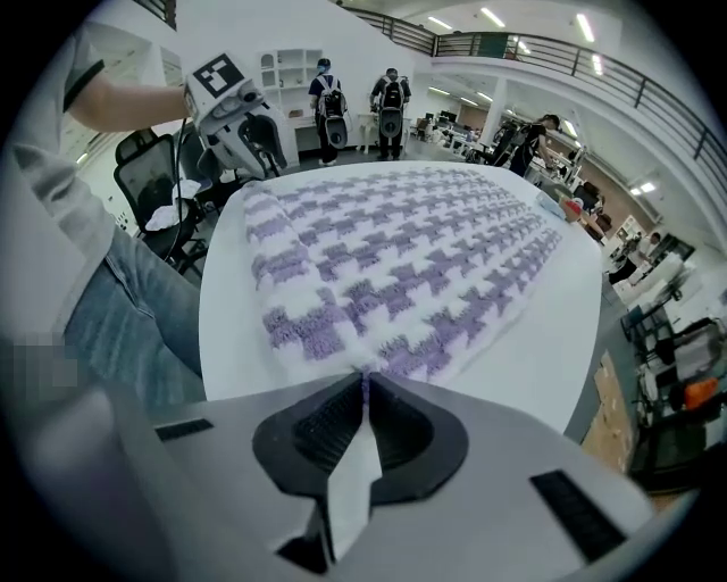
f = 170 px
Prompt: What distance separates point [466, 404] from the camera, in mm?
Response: 64 mm from the camera.

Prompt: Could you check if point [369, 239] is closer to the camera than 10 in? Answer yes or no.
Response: yes

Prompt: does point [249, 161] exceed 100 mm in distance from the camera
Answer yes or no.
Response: yes

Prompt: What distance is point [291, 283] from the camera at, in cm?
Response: About 13.8 cm from the camera.

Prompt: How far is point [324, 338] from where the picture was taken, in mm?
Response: I'd say 123 mm.

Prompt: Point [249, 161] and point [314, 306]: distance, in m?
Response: It comes to 0.246 m.

